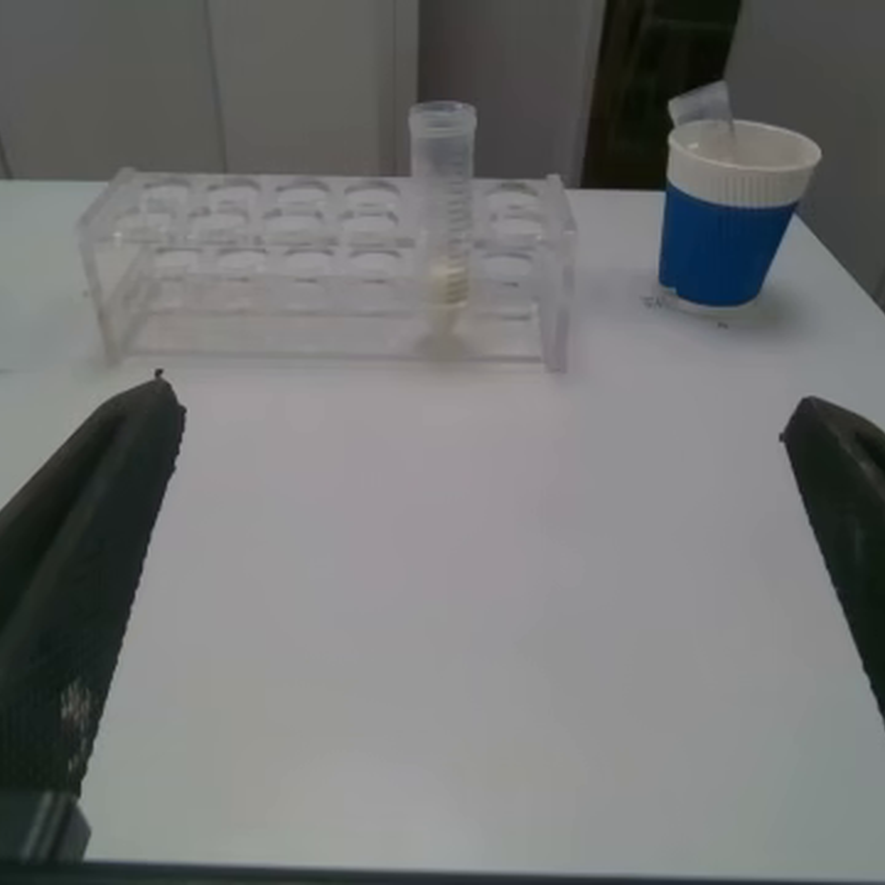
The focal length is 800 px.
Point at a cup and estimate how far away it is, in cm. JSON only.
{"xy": [743, 163], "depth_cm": 43.5}
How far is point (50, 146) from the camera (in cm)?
137.0
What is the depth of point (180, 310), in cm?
43.9
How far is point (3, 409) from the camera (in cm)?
38.4
